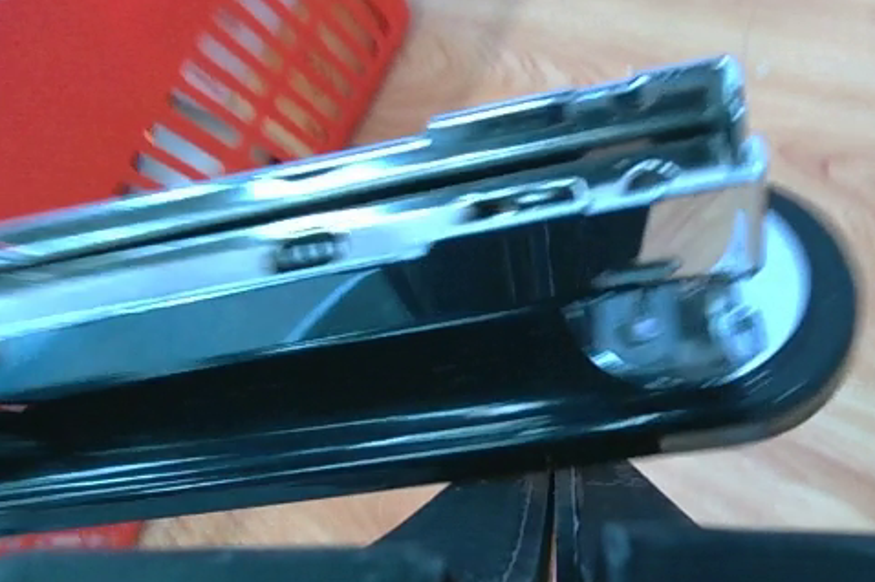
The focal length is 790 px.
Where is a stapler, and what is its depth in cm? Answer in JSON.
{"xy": [526, 290], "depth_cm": 9.1}
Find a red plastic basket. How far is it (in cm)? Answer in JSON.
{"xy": [68, 46], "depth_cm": 31.6}
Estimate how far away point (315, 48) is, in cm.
40.9
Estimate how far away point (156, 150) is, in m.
0.362
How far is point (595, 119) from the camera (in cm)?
9.2
